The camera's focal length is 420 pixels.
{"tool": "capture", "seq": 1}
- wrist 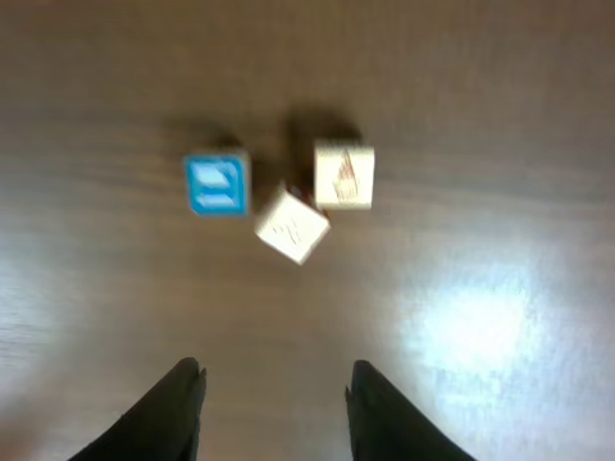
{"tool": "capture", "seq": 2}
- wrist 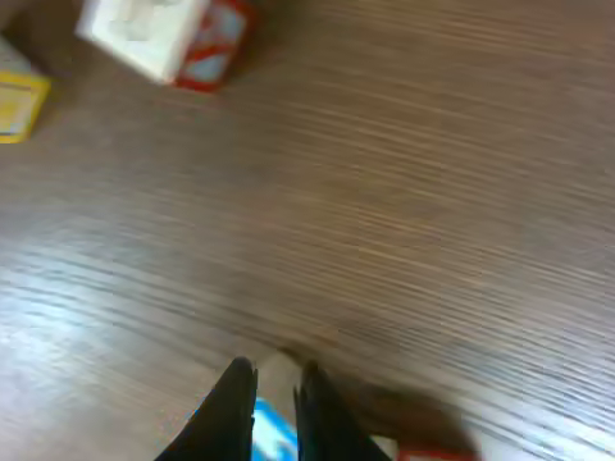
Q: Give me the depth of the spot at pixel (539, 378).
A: 14.1 centimeters
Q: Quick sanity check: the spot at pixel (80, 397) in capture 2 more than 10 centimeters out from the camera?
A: Yep
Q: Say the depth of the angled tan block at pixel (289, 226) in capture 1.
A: 23.7 centimeters
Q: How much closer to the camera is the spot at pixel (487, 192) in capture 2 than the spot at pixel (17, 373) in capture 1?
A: 17.3 centimeters
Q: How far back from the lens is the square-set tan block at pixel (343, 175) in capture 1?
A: 22.8 centimeters
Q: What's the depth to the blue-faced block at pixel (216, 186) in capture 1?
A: 22.4 centimeters
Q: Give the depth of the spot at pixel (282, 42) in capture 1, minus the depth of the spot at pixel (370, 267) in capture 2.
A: 8.8 centimeters
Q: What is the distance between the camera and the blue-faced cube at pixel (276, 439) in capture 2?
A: 12.9 centimeters
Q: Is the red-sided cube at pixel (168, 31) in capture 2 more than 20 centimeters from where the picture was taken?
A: Nope
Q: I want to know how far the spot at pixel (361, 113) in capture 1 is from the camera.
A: 24.7 centimeters
